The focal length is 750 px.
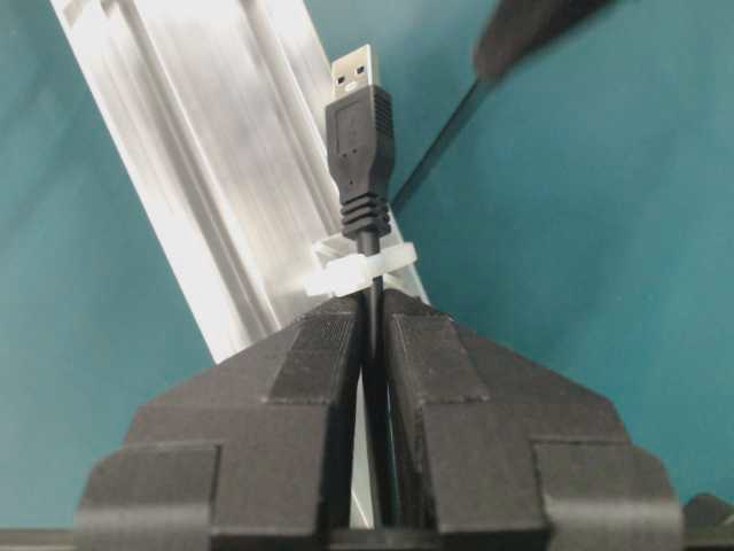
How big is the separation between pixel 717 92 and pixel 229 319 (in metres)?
0.179

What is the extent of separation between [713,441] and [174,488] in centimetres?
23.7

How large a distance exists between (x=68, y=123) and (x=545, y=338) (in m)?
0.160

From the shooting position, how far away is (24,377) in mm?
213

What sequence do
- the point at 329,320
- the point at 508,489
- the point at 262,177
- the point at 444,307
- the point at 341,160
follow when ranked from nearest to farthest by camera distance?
1. the point at 508,489
2. the point at 329,320
3. the point at 341,160
4. the point at 262,177
5. the point at 444,307

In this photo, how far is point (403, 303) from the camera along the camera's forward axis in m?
0.139

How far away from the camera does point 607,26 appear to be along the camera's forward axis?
243 millimetres

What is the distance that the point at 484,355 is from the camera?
0.105 m

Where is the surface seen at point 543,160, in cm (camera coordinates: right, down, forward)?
(5.8, -4.1, 24.1)

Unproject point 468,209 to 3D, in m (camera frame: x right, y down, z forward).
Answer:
(0.034, -0.024, 0.238)

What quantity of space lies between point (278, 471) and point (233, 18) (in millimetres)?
166

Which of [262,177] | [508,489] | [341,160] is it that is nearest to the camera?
[508,489]

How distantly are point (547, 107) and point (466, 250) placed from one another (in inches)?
2.11

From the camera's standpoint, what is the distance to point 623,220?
24.7 centimetres

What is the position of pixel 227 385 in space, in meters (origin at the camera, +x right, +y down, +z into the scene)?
(-0.017, 0.012, 0.092)

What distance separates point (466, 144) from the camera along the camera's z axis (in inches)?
9.32

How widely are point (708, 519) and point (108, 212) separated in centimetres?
21.7

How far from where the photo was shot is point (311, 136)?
21.0cm

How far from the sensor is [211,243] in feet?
0.683

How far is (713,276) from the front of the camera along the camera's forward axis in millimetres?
254

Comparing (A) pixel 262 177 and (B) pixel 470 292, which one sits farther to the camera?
(B) pixel 470 292

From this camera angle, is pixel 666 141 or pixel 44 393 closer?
pixel 44 393

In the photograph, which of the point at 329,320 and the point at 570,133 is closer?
the point at 329,320
